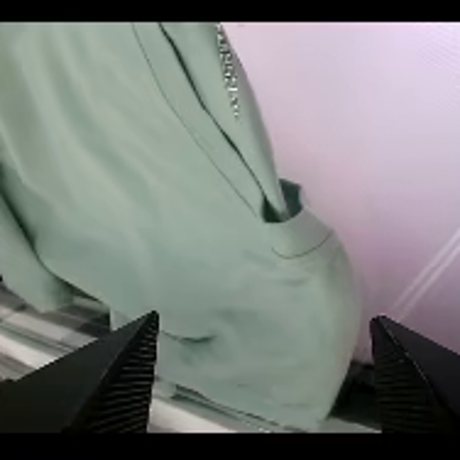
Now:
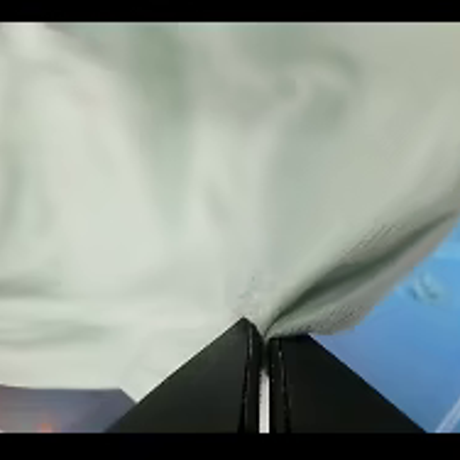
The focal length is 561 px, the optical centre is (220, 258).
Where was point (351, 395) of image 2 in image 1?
on the gripper
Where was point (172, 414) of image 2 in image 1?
on the gripper
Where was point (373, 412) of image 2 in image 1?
on the gripper
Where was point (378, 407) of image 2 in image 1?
on the gripper
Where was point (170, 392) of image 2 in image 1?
on the gripper
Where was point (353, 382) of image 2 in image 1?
on the gripper
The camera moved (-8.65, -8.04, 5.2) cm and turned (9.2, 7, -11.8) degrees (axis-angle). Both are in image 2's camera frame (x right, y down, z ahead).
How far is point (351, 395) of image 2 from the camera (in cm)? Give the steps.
In image 1: it moves with the camera, so can't triangulate
Depth ≈ 11.6 cm
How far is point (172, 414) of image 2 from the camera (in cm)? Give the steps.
In image 1: it moves with the camera, so can't triangulate
Depth ≈ 10.7 cm
